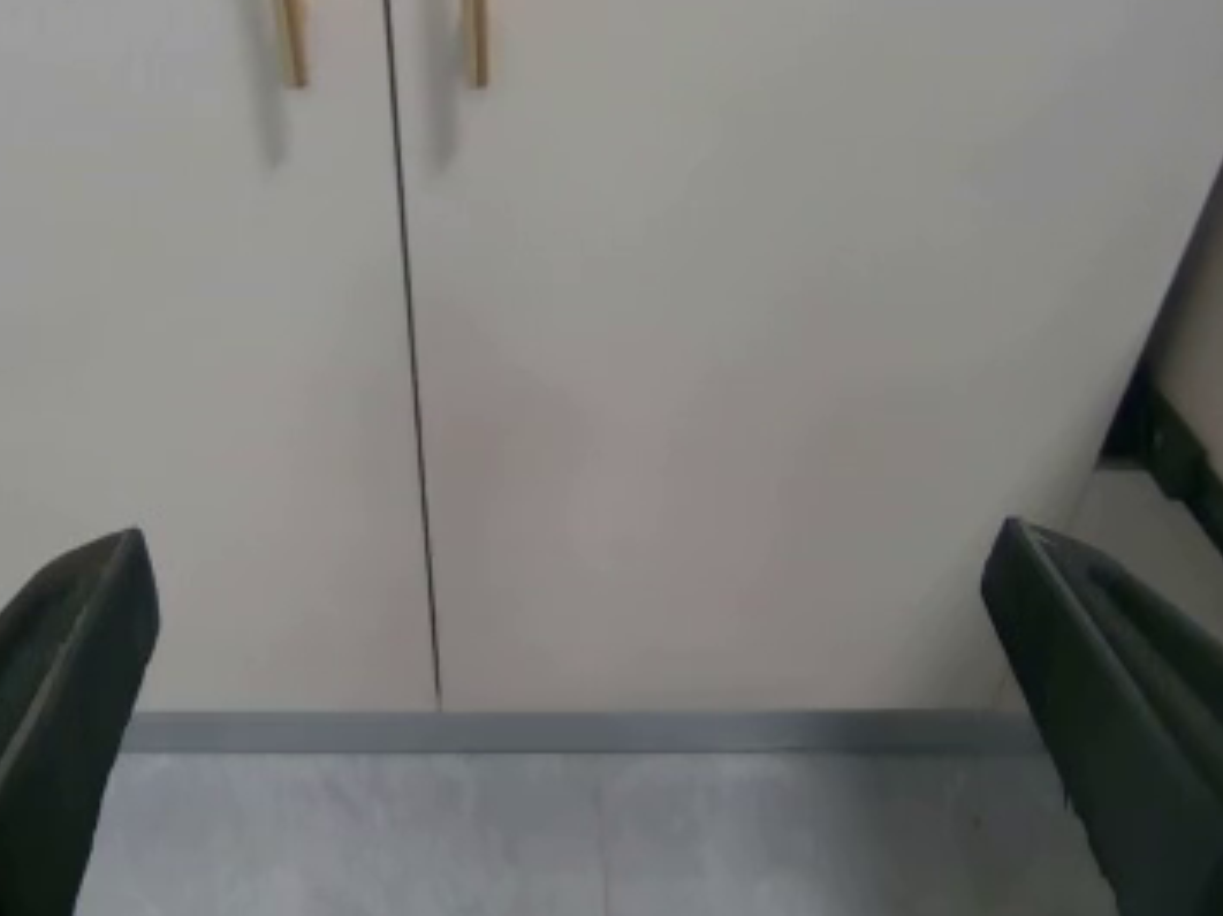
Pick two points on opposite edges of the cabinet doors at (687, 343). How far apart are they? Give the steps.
Real span ~ 40.3 cm
Edges: (416, 343), (1141, 343)
Span in the image = 1141 - 416 = 725 px
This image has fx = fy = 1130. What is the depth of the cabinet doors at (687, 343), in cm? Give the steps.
Distance = focal length * real span / span in the image = 1130 * 40.3 / 725 = 62.8 cm
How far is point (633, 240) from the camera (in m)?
0.577
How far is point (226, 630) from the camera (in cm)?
79.2
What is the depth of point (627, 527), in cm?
72.3
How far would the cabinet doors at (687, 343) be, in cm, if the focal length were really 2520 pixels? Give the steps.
Distance = focal length * real span / span in the image = 2520 * 40.3 / 725 = 140.1 cm
